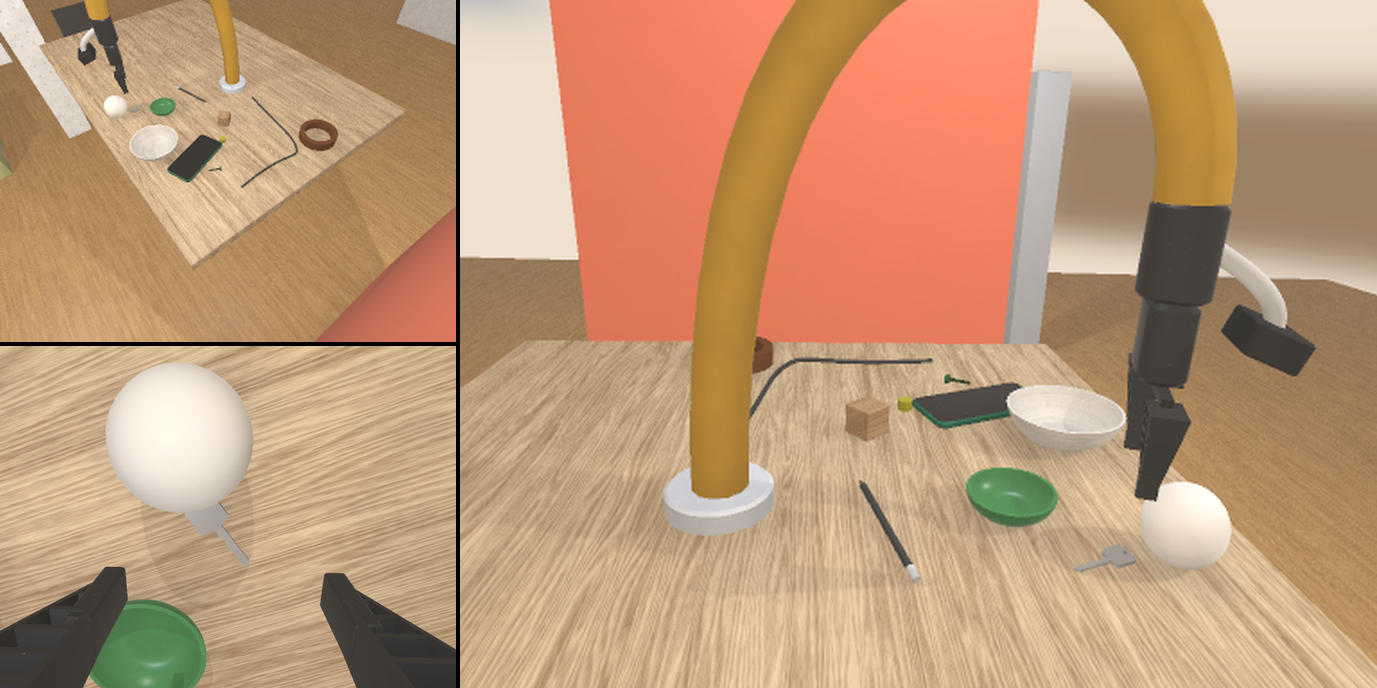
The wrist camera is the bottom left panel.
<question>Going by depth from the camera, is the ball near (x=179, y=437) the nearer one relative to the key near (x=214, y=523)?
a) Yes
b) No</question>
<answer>a) Yes</answer>
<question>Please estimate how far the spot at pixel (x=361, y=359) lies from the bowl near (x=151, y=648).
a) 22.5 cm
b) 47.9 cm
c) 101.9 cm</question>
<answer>a) 22.5 cm</answer>
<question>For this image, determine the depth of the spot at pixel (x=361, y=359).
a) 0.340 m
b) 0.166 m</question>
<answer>b) 0.166 m</answer>
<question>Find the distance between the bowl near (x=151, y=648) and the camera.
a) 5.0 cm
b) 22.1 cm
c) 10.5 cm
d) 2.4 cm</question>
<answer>b) 22.1 cm</answer>
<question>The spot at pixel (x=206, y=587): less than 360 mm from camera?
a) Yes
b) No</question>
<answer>a) Yes</answer>
